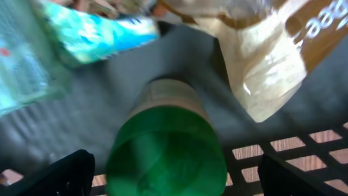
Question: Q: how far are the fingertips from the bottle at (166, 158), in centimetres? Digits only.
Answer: 1.7

